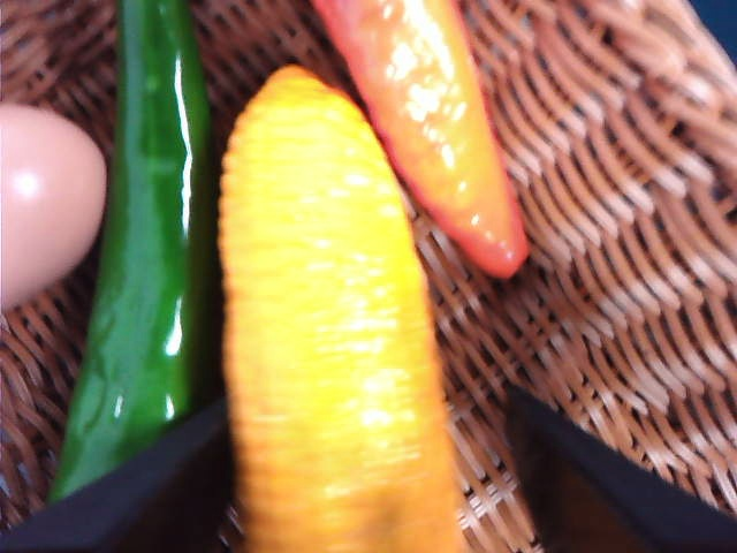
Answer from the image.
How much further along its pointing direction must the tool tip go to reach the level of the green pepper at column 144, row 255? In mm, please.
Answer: roughly 8mm
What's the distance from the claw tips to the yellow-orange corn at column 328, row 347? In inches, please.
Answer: roughly 1.2in
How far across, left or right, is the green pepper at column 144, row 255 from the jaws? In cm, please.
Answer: left by 5.4cm
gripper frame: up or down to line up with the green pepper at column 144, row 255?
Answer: up
